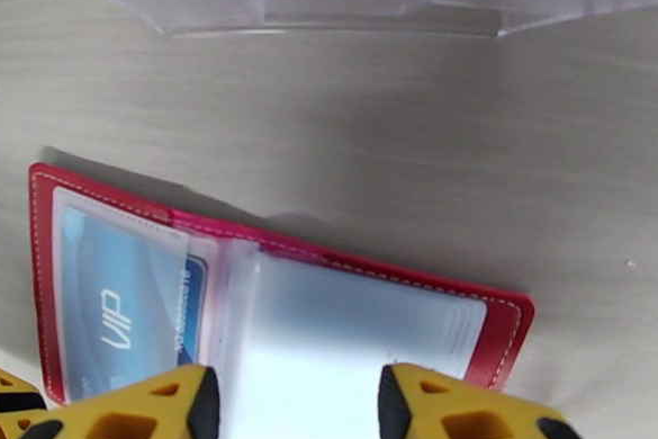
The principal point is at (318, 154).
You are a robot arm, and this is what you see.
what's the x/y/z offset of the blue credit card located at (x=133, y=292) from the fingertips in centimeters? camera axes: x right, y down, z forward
(-5.2, -0.9, 3.7)
